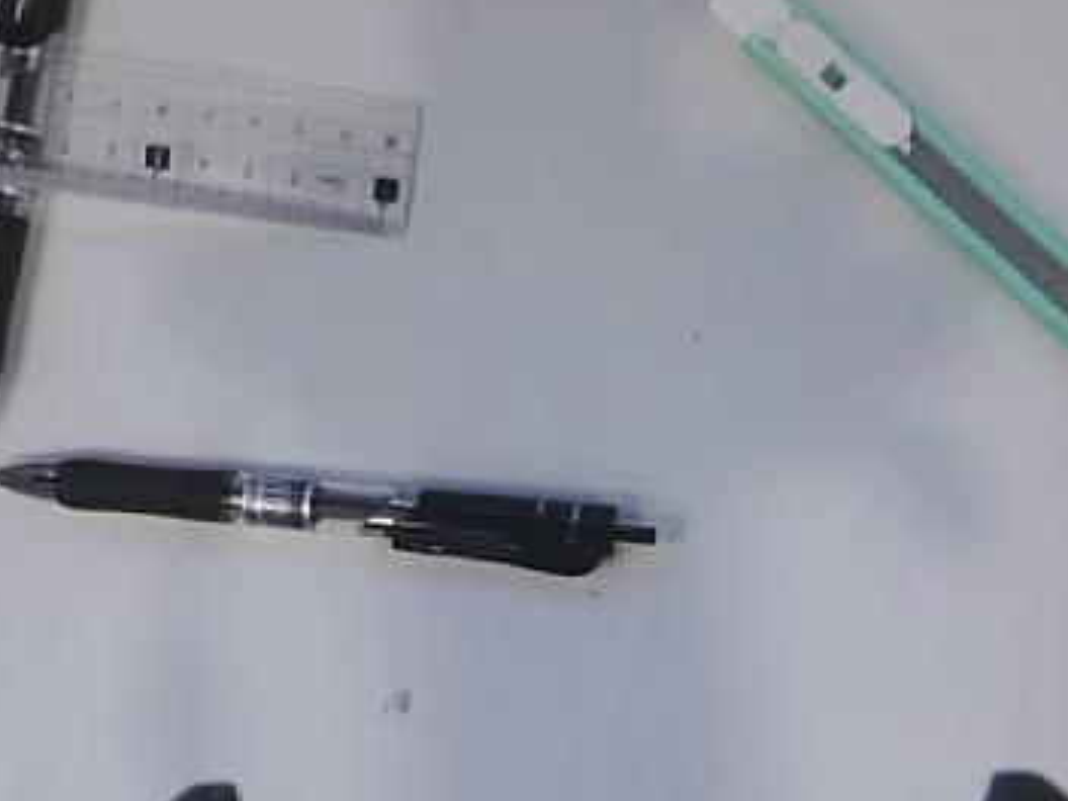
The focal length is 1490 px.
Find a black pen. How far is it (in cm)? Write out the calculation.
Position in the image: (517, 529)
Opposite edges: (8, 467), (637, 546)
Size in pixels = √((637 - 8)² + (546 - 467)²) = 634 px
Real size ≈ 14.1 cm
Depth = focal length × real size / size in pixels = 1490 × 14.1 / 634 = 33.1 cm
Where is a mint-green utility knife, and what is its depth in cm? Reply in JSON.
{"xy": [778, 28], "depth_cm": 30.5}
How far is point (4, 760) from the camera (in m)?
0.34
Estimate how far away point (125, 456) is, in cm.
33.5
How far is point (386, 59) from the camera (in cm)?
32.7
